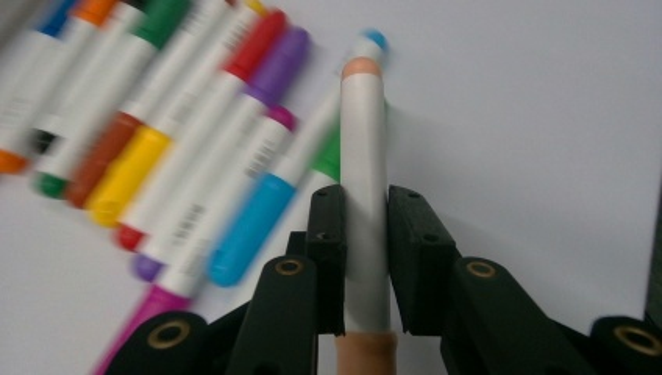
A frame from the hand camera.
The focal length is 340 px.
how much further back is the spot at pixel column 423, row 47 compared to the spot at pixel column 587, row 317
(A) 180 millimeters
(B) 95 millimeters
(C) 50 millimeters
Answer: (C) 50 millimeters
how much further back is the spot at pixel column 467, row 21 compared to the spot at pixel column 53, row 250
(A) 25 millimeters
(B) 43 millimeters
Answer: (A) 25 millimeters
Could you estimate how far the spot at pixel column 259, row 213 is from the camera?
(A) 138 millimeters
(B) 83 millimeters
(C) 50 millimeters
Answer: (A) 138 millimeters
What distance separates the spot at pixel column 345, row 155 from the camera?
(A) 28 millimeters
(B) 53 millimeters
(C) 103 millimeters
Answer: (C) 103 millimeters
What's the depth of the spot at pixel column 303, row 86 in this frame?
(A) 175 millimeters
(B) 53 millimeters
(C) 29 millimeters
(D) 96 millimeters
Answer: (A) 175 millimeters
